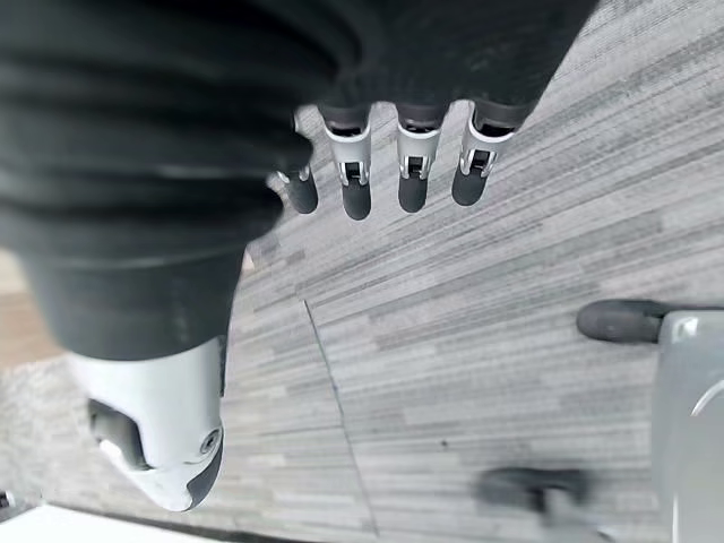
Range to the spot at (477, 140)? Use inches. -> 5.8 in
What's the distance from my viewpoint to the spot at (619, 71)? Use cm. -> 48.1 cm
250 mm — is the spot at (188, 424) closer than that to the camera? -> yes
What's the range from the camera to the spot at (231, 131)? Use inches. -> 2.4 in
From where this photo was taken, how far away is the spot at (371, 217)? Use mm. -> 699 mm
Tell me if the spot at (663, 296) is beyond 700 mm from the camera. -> no
